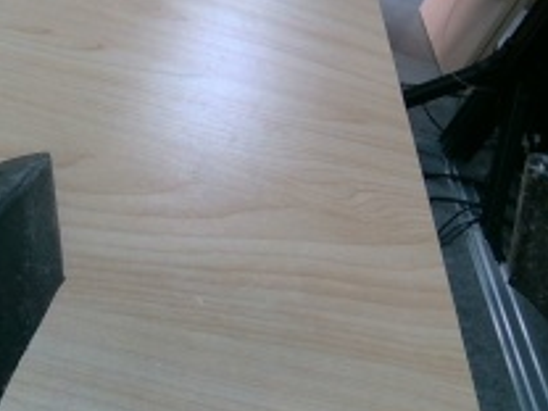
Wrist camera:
In this photo, of the spot at pixel (233, 359) and the spot at pixel (385, 185), the one closer to the camera is the spot at pixel (233, 359).
In this photo, of the spot at pixel (436, 82) and the spot at pixel (122, 230), the one closer to the camera is the spot at pixel (122, 230).
In this photo, of the spot at pixel (467, 248) and the spot at pixel (359, 288), the one closer to the camera is the spot at pixel (359, 288).
Judging by eye, the spot at pixel (446, 130) is 139 cm from the camera.
